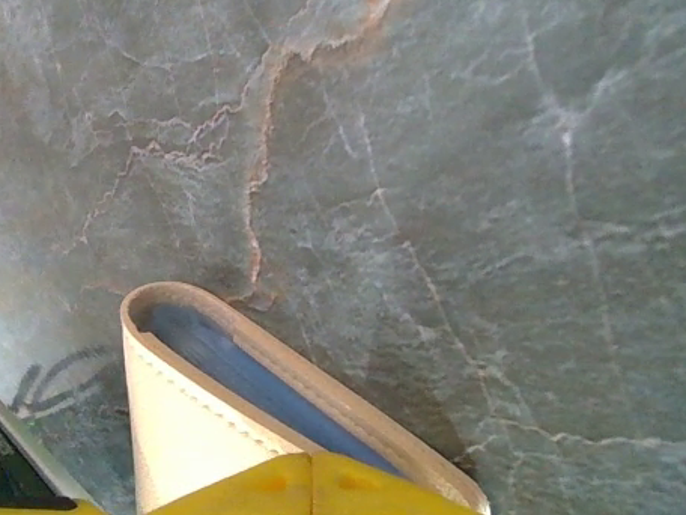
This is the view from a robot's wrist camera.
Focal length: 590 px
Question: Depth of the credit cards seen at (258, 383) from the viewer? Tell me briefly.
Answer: I'd say 10.8 cm.

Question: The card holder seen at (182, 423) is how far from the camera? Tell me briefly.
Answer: Depth: 10.9 cm.

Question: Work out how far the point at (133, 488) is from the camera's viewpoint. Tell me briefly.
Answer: It's about 20.0 cm away.

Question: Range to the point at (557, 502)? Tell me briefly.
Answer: 7.7 cm or so.

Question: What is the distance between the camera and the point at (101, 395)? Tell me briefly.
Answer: That's 19.5 cm.

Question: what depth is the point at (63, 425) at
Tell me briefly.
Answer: 24.2 cm from the camera.

